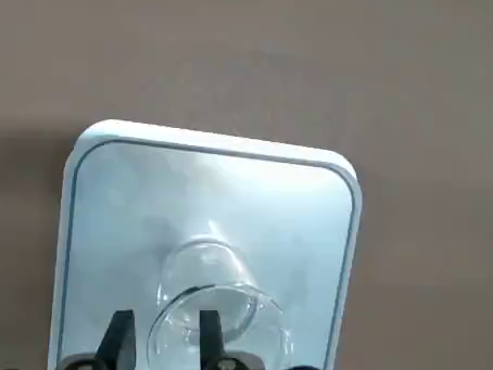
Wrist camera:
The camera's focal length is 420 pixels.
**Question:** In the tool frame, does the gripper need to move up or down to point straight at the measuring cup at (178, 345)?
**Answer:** Down

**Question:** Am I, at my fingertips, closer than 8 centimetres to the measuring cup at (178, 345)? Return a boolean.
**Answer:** True

